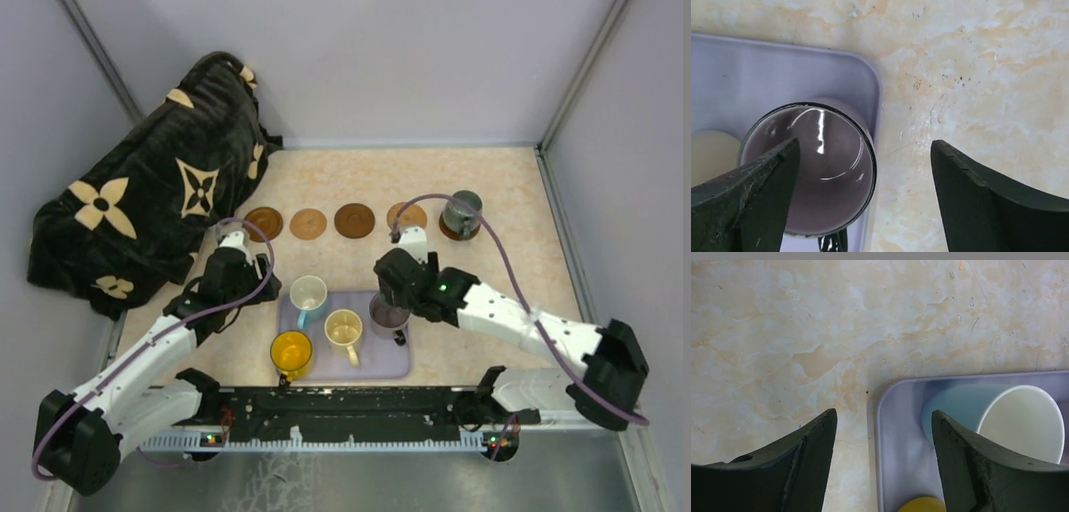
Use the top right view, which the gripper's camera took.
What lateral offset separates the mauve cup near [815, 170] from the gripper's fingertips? 5.0cm left.
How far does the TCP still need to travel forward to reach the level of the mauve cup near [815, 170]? 4.5cm.
